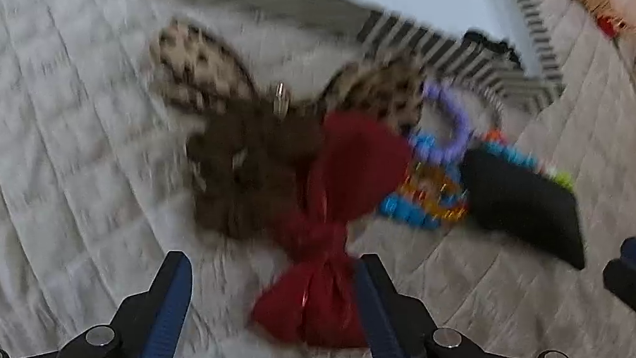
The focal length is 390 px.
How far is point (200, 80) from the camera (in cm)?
18.6
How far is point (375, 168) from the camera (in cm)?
16.9
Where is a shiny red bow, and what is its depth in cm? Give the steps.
Position in the image: (361, 164)
Endpoints: (305, 342), (360, 113)
Apparent size = √((360 − 305)² + (342 − 113)²) = 236 px
Physical size ≈ 10.7 cm
Depth = focal length × physical size ÷ apparent size = 390 × 10.7 ÷ 236 = 17.7 cm
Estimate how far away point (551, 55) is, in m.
0.268
